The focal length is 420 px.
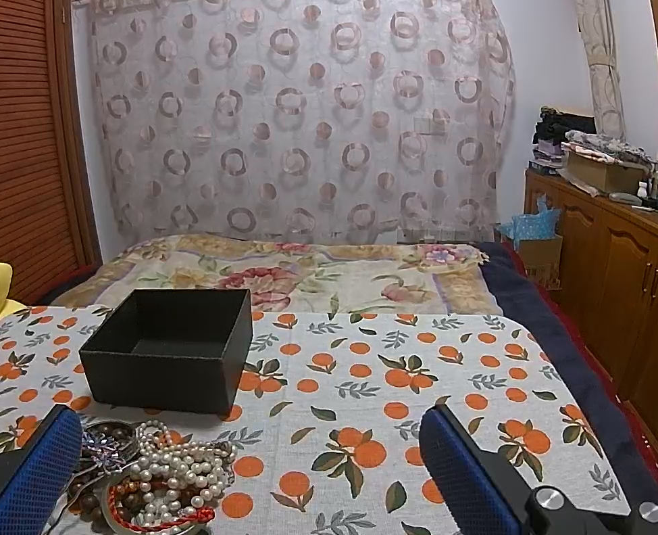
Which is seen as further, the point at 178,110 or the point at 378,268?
the point at 178,110

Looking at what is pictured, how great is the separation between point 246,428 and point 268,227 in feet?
6.633

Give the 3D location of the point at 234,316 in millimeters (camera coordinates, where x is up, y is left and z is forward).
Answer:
(-49, 96, 412)

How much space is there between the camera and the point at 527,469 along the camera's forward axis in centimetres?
25.9

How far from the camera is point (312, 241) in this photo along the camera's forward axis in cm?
230.1

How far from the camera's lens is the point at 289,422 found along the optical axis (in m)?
0.313

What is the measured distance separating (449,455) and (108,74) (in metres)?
2.524

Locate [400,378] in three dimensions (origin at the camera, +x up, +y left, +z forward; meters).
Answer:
(-0.099, -0.067, 0.368)

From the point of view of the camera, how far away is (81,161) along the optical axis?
191.1cm

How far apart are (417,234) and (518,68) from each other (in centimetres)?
112.6

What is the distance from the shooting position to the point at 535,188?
2.046 meters

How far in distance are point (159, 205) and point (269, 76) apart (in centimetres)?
96.1

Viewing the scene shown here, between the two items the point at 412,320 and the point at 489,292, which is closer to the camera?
the point at 412,320

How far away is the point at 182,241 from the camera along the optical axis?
1.523 meters

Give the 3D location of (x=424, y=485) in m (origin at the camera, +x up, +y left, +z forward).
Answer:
(-0.146, -0.071, 0.253)

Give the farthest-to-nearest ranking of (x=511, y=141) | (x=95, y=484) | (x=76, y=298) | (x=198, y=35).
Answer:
(x=511, y=141) > (x=198, y=35) > (x=76, y=298) > (x=95, y=484)

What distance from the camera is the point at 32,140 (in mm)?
1022

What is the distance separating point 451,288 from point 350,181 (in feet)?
3.687

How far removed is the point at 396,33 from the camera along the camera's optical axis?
6.261 feet

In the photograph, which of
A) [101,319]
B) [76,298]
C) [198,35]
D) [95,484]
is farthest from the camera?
[198,35]

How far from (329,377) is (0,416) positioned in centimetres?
31.6

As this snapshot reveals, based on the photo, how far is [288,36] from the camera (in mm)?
1929

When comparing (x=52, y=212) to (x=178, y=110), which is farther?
(x=178, y=110)
